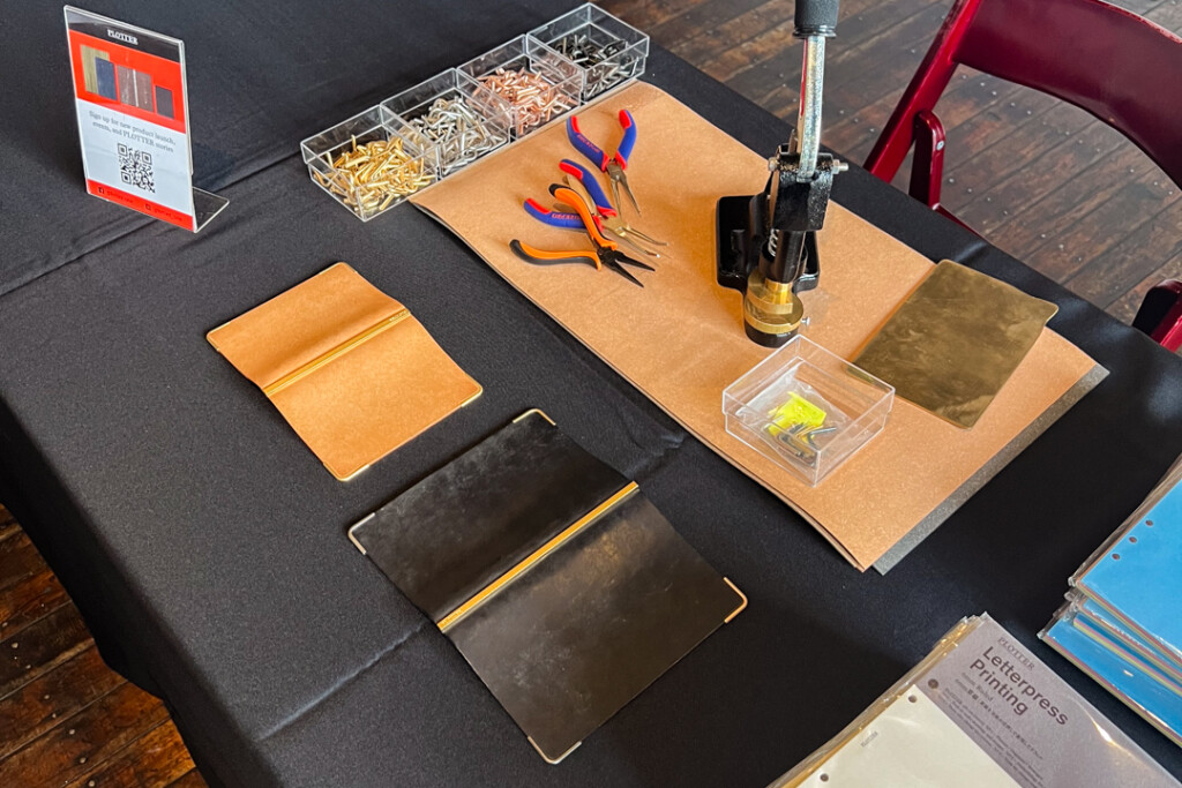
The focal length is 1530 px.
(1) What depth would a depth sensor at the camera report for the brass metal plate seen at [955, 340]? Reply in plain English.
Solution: In camera coordinates, the brass metal plate seen at [955, 340] has a depth of 1.24 metres.
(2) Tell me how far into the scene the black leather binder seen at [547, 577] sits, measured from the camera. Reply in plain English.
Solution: Looking through the camera, the black leather binder seen at [547, 577] is about 1.11 metres away.
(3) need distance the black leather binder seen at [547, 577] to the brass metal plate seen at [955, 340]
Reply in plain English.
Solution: As the crow flies, the black leather binder seen at [547, 577] to the brass metal plate seen at [955, 340] is 0.39 metres.
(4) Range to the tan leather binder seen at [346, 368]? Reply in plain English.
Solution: Seen from the camera, the tan leather binder seen at [346, 368] lies at a depth of 1.23 metres.
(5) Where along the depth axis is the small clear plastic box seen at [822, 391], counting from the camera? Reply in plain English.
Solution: The distance from the camera to the small clear plastic box seen at [822, 391] is 1.21 metres.
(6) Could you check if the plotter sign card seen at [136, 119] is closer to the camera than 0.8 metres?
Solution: no
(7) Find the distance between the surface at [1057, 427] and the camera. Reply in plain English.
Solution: The surface at [1057, 427] appears at a camera distance of 1.19 metres.
